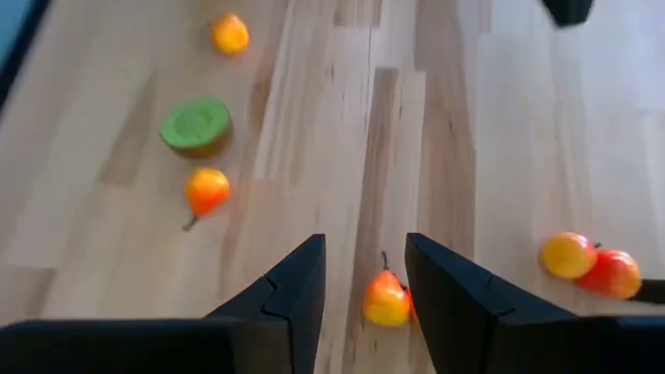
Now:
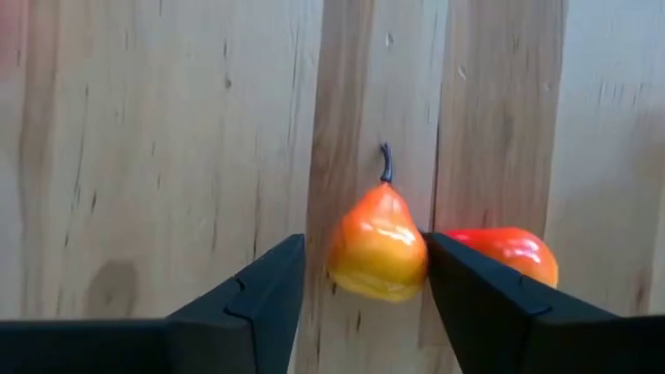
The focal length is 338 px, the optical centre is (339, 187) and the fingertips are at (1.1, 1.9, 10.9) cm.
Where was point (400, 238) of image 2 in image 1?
[394, 297]
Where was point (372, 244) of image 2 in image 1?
[381, 300]
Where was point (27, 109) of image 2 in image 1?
[227, 235]
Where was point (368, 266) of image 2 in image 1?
[380, 311]
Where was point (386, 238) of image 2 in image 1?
[388, 296]
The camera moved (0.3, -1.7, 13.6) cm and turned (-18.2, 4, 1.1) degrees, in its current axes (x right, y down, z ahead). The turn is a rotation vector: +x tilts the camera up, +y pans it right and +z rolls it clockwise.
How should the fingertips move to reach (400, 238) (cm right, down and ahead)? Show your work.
In image 1: (394, 297)
Lens distortion: small
With the camera's turn undone = (394, 297) rotated by (18.2, -4, -1.1) degrees = (369, 185)
Shift in y = 185 - 238 = -53 px
Pixels from centre = 185 - 187 = -2 px
Depth = (focal length * move down - pixels from centre * move ahead) / shift = (338 * (-1.7) - (-2) * 13.6) / (-53) = (-574.6 - (-27.2)) / (-53) = -547.4 / (-53) = 10.3 cm
Right of the camera = (x - centre x) * depth / focal length = (400 - 339) * 10.3 / 338 = 1.9 cm
Down from the camera = (y - centre y) * depth / focal length = (238 - 187) * 10.3 / 338 = 1.6 cm
Offset = (right, down, depth) - fingertips = (1.9, 1.6, 10.3) - (1.1, 1.9, 10.9) = (0.8, -0.3, -0.6) cm
If I closed now, would that point be between the fingertips? yes
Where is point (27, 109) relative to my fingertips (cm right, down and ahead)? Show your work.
In image 1: (227, 235)
Lens distortion: small
With the camera's turn undone = (227, 235) rotated by (18.2, -4, -1.1) degrees = (199, 129)
Shift in x = 199 - 27 = 172 px
Pixels from centre = 199 - 339 = -140 px
Depth = (focal length * move right - pixels from centre * move ahead) / shift = (338 * 0.3 - (-140) * 13.6) / 172 = (101.4 - (-1904)) / 172 = 2005.4 / 172 = 11.7 cm
Right of the camera: about -11.0 cm
Down from the camera: about -2.7 cm
Offset = (right, down, depth) - fingertips = (-11.0, -2.7, 11.7) - (1.1, 1.9, 10.9) = (-12.1, -4.6, 0.8) cm
If I closed now, would that point be between the fingertips? no
